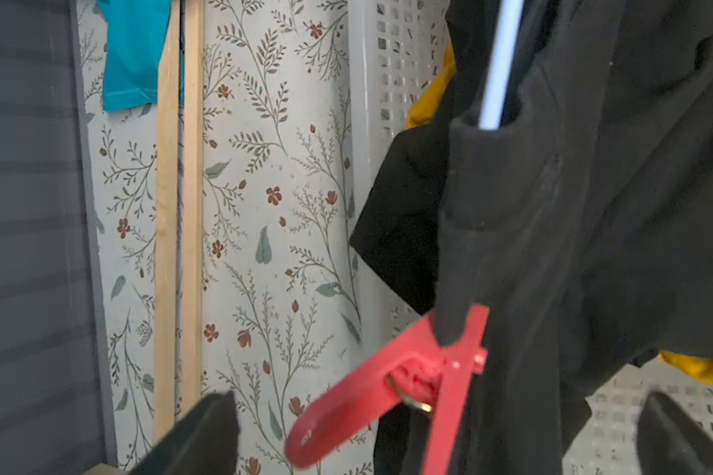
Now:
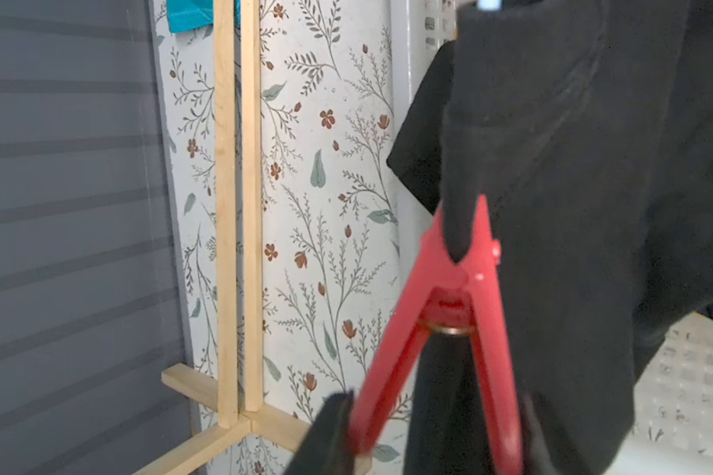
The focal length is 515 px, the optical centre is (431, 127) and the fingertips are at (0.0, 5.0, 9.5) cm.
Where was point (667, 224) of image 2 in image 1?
[599, 290]
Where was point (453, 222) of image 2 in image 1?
[446, 316]
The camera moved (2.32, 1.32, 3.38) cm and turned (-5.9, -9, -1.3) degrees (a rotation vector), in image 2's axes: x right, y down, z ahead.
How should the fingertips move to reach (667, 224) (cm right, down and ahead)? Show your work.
Match in image 1: (599, 290)
Lens distortion: small, but non-square pixels can throw off triangulation
Estimated depth ≈ 20.4 cm
Right of the camera ≈ 9.4 cm
Down from the camera ≈ 3.6 cm
Offset = (right, down, depth) - fingertips = (9.4, 3.6, 20.4) - (0.0, 5.0, 9.5) = (9.4, -1.4, 10.9) cm
Between the fingers? no
